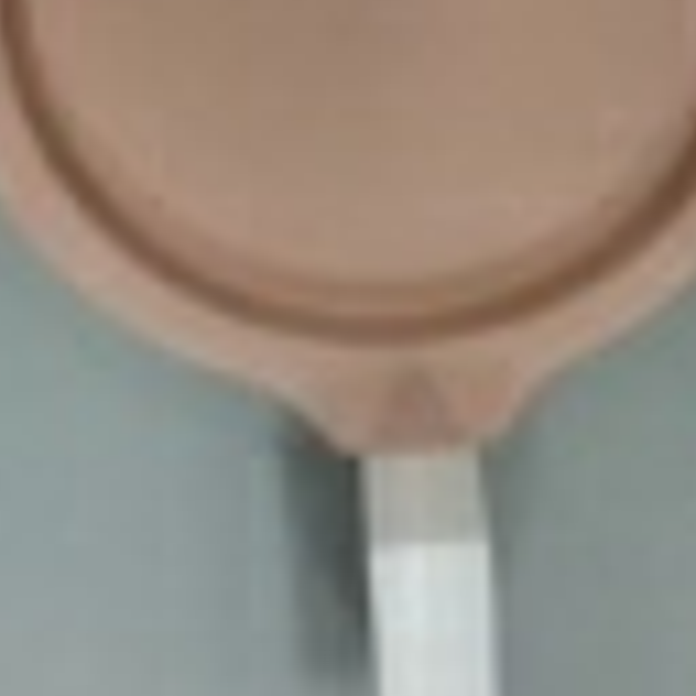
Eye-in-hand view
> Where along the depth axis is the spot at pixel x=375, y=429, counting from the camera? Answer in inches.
About 10.7in
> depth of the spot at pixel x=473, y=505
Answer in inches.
About 10.2in
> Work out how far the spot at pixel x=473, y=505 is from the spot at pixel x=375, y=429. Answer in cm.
About 2.2cm
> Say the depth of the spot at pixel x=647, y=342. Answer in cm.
About 28.6cm
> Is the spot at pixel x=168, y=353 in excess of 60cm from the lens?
No
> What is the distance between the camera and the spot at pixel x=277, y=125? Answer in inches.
About 10.3in
